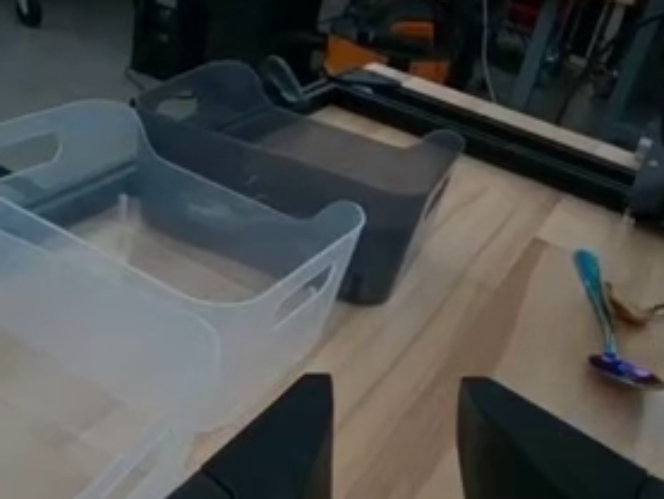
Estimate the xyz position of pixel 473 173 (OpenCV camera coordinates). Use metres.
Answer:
(0.129, -0.068, 0.712)

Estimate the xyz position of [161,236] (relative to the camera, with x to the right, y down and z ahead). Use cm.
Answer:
(-11.0, -0.8, 50.5)

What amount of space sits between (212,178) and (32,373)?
0.570ft

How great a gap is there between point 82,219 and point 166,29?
2794 millimetres

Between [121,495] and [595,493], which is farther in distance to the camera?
[121,495]

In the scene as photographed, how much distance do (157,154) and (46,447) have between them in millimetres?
223

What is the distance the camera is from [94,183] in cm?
49.2

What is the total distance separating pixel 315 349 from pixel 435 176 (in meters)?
0.146

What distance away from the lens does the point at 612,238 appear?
25.57 inches

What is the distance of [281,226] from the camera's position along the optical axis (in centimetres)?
47.4

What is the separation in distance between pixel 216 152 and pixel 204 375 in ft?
0.613

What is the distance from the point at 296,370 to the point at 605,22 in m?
3.257

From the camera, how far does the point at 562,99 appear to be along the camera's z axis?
338.4cm

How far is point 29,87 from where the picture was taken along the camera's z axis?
112.71 inches

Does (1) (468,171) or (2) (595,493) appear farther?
(1) (468,171)

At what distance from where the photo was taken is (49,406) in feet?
1.154

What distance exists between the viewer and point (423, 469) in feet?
1.210

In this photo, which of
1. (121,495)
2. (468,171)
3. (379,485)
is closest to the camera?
(121,495)

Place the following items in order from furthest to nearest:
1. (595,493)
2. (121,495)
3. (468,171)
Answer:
(468,171) → (121,495) → (595,493)

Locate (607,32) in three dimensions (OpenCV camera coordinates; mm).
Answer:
(1159, -909, 3294)

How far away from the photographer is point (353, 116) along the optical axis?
77.0 centimetres

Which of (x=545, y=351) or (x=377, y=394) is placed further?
(x=545, y=351)

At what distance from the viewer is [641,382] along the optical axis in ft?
1.495
